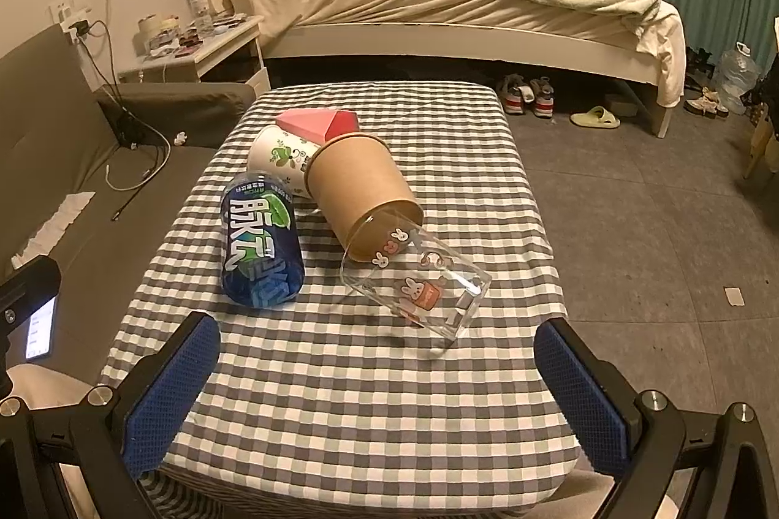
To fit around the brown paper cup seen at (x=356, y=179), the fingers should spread 0.074 meters.
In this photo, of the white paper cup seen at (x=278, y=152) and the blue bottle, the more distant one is the white paper cup.
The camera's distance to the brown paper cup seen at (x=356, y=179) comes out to 0.302 meters.
